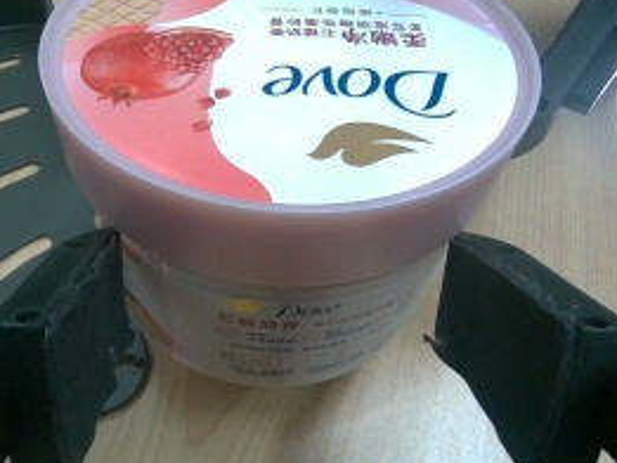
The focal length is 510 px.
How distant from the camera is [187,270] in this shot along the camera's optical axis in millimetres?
83

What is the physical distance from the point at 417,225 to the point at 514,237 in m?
0.142

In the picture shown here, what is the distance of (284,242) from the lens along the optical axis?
0.073 meters

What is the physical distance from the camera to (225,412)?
0.495 feet

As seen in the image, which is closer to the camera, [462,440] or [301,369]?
[301,369]

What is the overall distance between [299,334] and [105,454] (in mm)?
85

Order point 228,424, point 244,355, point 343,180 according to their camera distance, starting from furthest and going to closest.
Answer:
point 228,424 > point 244,355 > point 343,180

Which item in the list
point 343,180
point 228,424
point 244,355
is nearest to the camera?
point 343,180

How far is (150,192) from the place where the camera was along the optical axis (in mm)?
72

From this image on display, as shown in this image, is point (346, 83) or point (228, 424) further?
point (228, 424)

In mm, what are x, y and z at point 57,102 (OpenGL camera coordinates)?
(-40, 21, -78)

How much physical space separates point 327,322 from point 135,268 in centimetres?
3.6

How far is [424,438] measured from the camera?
155 millimetres

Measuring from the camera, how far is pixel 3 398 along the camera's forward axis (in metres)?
0.061

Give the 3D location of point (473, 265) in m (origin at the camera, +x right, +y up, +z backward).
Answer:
(0.027, -0.006, -0.091)

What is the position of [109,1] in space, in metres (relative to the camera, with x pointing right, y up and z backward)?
(-0.037, 0.043, -0.092)

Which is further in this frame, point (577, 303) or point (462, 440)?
point (462, 440)

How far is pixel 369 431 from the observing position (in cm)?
15.4

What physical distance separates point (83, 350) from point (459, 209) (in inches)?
2.40

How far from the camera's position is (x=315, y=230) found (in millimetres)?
72

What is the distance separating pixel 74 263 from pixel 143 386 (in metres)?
0.088

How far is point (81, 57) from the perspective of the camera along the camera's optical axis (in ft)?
0.273

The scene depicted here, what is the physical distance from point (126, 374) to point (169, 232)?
9.4 cm
